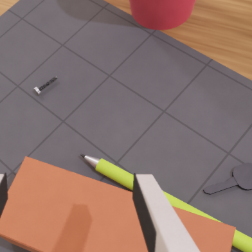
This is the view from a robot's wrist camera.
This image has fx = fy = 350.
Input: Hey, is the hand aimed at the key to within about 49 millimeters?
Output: nope
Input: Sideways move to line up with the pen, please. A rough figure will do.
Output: 104 millimeters right
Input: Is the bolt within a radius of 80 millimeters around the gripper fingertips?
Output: nope
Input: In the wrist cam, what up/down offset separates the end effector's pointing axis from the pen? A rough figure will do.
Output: 65 millimeters down
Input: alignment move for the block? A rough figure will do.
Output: 13 millimeters right, 49 millimeters down
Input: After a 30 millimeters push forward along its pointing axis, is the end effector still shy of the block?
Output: yep
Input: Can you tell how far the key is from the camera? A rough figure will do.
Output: 244 millimeters
